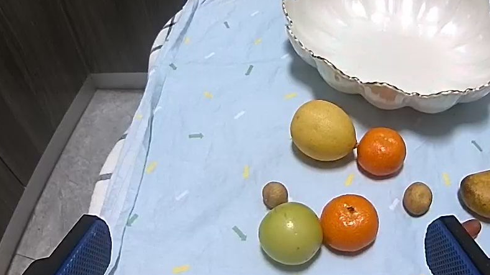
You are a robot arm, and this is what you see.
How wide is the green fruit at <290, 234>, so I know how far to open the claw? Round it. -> About 5 cm, judging by the image.
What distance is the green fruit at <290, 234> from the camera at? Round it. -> Roughly 27 cm.
